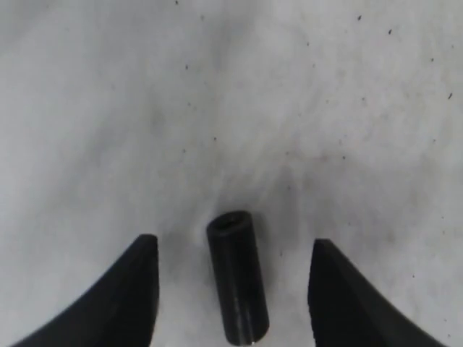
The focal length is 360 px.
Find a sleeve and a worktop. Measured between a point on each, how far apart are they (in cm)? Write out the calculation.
Sleeve: at (237, 278), depth: about 14.6 cm
Worktop: at (217, 87), depth: about 15.6 cm
Difference in the image plane: about 8.1 cm
Depth difference = 15.6 - 14.6 = 1.0 cm
Total distance = sqrt(difference in the image plane^2 + depth difference^2) = sqrt(8.1^2 + 1.0^2) = 8.2 cm
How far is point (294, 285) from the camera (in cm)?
16.8
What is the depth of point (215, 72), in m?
0.155
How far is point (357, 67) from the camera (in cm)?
15.8
